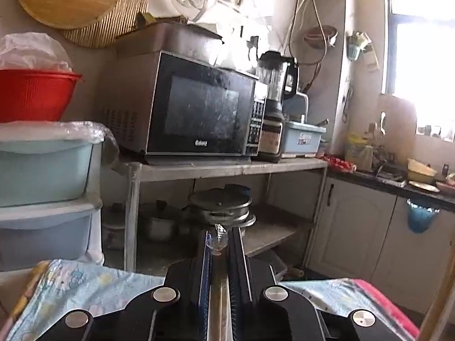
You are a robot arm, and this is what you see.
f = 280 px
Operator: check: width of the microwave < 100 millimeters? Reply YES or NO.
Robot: NO
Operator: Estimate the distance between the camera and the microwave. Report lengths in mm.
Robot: The distance from the camera to the microwave comes out to 655 millimeters.
